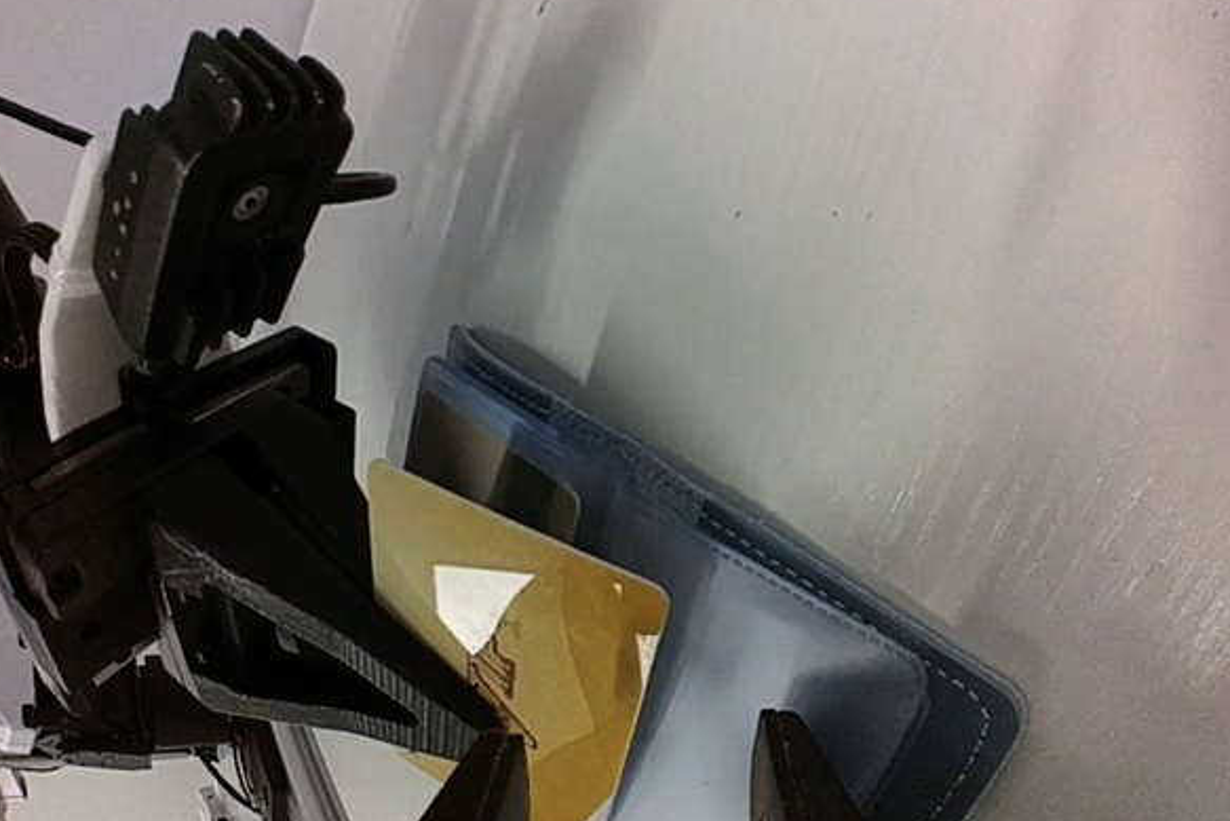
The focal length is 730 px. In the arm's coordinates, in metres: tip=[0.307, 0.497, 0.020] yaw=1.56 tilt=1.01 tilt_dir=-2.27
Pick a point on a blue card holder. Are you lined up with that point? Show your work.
Blue card holder: at (916, 722)
Going straight down, the gripper lands at: (726, 725)
Error right in the image ~ 0.034 m
Error up in the image ~ 0.008 m
Image right, in the arm's axes = (cos(yaw), sin(yaw)) = (cos(1.56), sin(1.56)) = (0.011, 1.000)
Image up, in the arm's axes = (-sin(yaw), cos(yaw)) = (-1.000, 0.011)
Move = error right * image right + error up * image up = 0.034 * (0.011, 1.000) + 0.008 * (-1.000, 0.011) = (-0.008, 0.034) m
Goal = tip + move = (0.307, 0.497) + (-0.008, 0.034) = (0.299, 0.531) m
Length of the move = sqrt((-0.008)**2 + 0.034**2) = 0.035 m
Lined up (within 0.02 m)? 0.035 >= 0.02, so no
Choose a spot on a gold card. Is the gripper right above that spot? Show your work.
Gold card: at (549, 627)
Going straight down, the gripper lands at: (726, 725)
Error right in the image ~ -0.020 m
Error up in the image ~ 0.017 m
Image right, in the arm's axes = (cos(yaw), sin(yaw)) = (cos(1.56), sin(1.56)) = (0.011, 1.000)
Image up, in the arm's axes = (-sin(yaw), cos(yaw)) = (-1.000, 0.011)
Move = error right * image right + error up * image up = -0.020 * (0.011, 1.000) + 0.017 * (-1.000, 0.011) = (-0.017, -0.020) m
Goal = tip + move = (0.307, 0.497) + (-0.017, -0.020) = (0.290, 0.477) m
Length of the move = sqrt((-0.017)**2 + (-0.020)**2) = 0.026 m
Lined up (within 0.02 m)? 0.026 >= 0.02, so no
